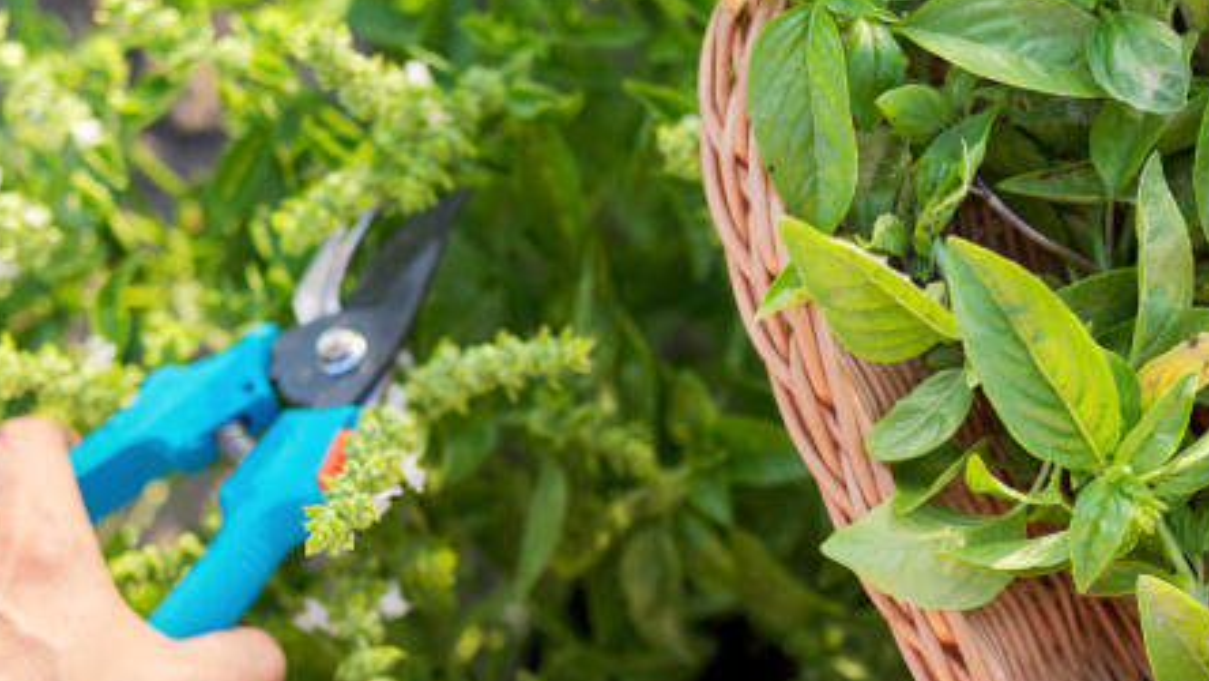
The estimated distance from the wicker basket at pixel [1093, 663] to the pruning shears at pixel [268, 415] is 9.3 inches.
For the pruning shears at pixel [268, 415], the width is 1.9 inches.
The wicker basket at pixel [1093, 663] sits 21.6 inches from the camera.
